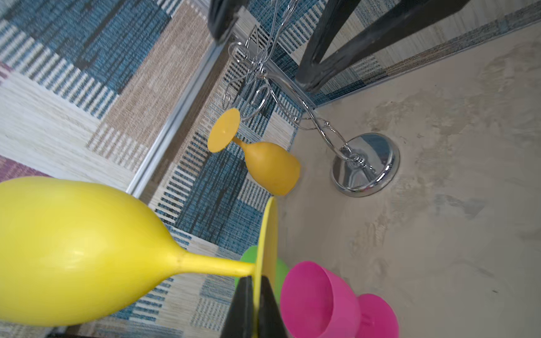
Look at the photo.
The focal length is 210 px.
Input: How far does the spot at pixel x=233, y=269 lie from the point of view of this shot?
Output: Its depth is about 11 cm.
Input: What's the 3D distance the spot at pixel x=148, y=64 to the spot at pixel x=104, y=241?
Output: Approximately 55 cm.
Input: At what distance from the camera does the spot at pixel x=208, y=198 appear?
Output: Looks like 60 cm.
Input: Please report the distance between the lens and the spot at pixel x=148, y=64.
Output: I'd say 51 cm.
